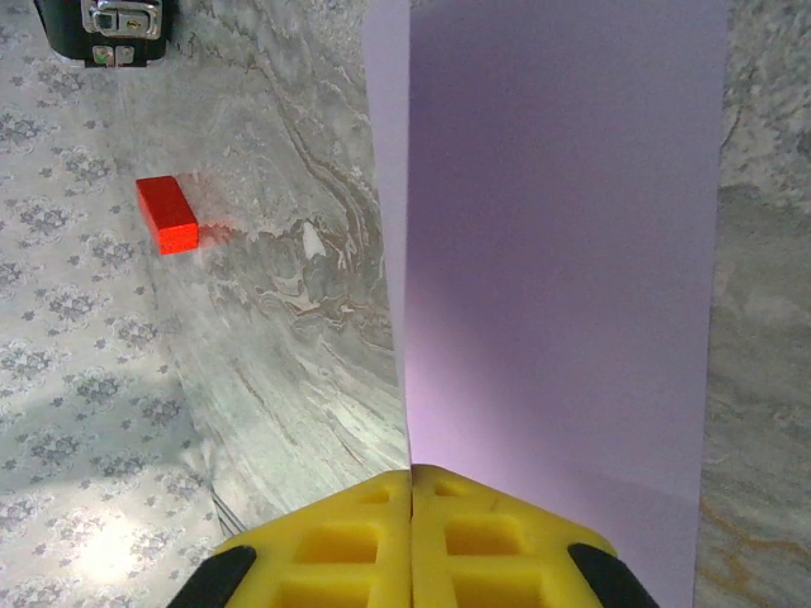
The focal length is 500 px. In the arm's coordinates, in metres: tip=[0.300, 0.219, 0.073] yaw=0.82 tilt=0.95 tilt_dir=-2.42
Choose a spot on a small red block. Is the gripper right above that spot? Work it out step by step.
Small red block: pixel (167, 214)
Going straight down, the gripper lands at: (598, 393)
Offset right in the picture ~ -0.362 m
Offset up in the picture ~ 0.000 m
Picture right, in the arm's axes = (cos(yaw), sin(yaw)) = (cos(0.82), sin(0.82)) = (0.682, 0.731)
Picture up, in the arm's axes = (-sin(yaw), cos(yaw)) = (-0.731, 0.682)
Move = offset right * picture right + offset up * picture up = -0.362 * (0.682, 0.731) + 0.000 * (-0.731, 0.682) = (-0.247, -0.265) m
Target = tip + move = (0.300, 0.219) + (-0.247, -0.265) = (0.053, -0.046) m
Distance to move = sqrt((-0.247)**2 + (-0.265)**2) = 0.362 m
Lined up (within 0.02 m)? 0.362 >= 0.02, so no
